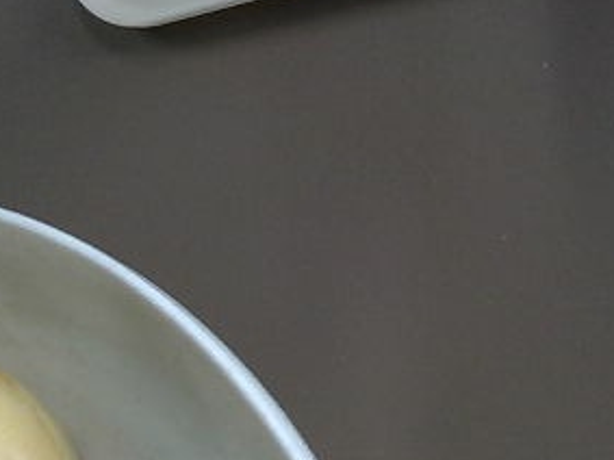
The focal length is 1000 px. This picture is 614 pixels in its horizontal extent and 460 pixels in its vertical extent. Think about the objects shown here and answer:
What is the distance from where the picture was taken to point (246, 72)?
0.365 m

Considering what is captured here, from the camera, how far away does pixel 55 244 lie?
0.534 feet

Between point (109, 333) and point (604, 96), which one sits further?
point (604, 96)

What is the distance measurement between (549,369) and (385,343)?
0.185 ft

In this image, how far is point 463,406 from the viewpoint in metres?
0.331

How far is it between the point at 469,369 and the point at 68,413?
0.598 ft

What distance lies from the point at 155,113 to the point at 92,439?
0.222 meters

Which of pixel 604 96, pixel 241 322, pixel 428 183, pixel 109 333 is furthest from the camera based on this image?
pixel 241 322

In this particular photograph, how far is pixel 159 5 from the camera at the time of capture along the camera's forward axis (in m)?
0.375

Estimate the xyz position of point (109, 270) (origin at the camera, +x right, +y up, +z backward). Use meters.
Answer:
(-0.031, -0.006, -0.161)

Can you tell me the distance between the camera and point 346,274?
34.8cm

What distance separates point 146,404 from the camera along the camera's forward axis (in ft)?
0.552

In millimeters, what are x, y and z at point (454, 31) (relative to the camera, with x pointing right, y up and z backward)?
(49, 65, -334)

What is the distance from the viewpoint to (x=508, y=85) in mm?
327

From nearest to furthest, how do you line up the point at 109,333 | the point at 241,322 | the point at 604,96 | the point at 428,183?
the point at 109,333 < the point at 604,96 < the point at 428,183 < the point at 241,322

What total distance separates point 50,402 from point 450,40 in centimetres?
20.6

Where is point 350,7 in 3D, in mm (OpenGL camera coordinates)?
(15, 76, -349)

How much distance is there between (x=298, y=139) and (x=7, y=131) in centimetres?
12.8

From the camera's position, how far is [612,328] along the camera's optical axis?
0.312 meters

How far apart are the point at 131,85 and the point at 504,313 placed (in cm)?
16.5

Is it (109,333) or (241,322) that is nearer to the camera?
(109,333)

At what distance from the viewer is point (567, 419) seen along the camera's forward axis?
31.7 cm

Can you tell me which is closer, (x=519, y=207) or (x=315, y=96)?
(x=519, y=207)
